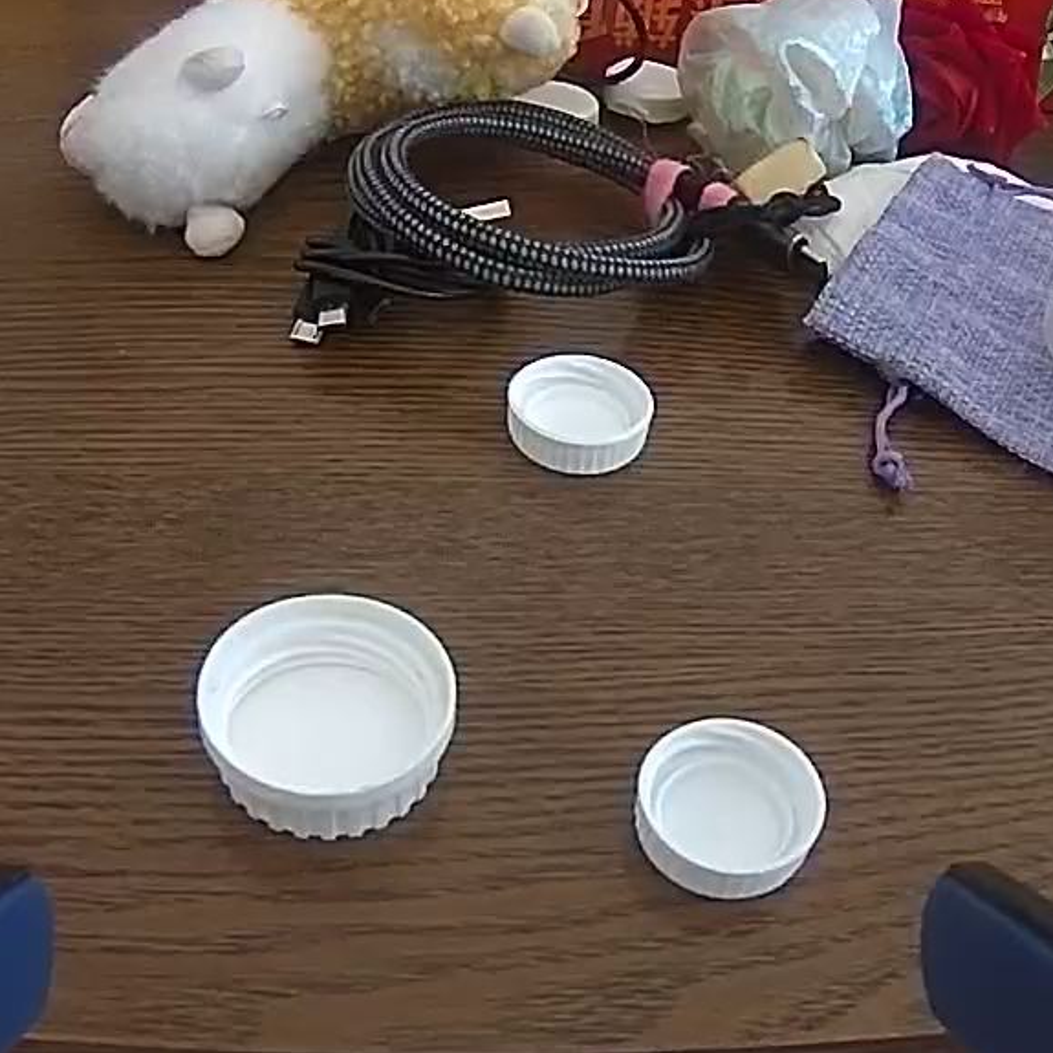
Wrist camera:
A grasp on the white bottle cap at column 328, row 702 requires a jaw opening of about 40 millimeters.
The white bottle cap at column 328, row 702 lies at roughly 219 millimeters from the camera.
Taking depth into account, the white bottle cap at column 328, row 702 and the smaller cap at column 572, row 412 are 94 millimeters apart.
